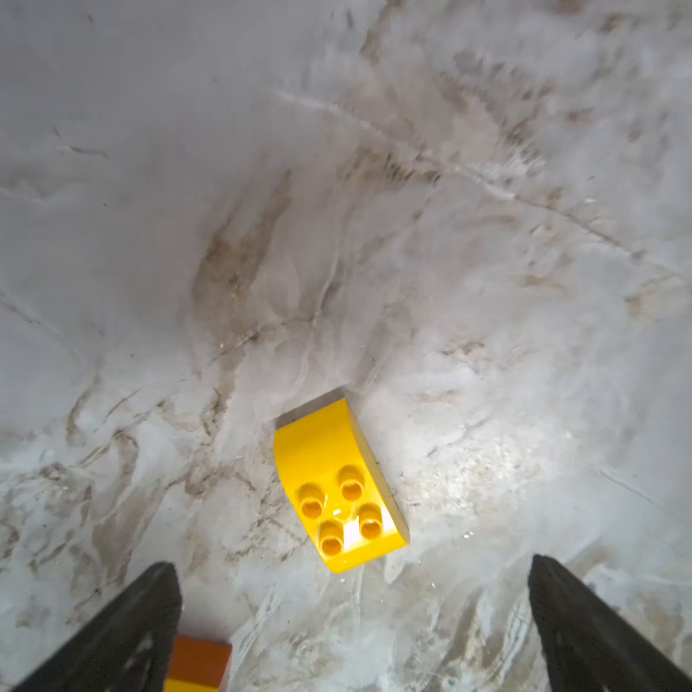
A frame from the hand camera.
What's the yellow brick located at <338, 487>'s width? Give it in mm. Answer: 35 mm
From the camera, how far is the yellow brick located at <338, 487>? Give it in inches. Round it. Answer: 6 in
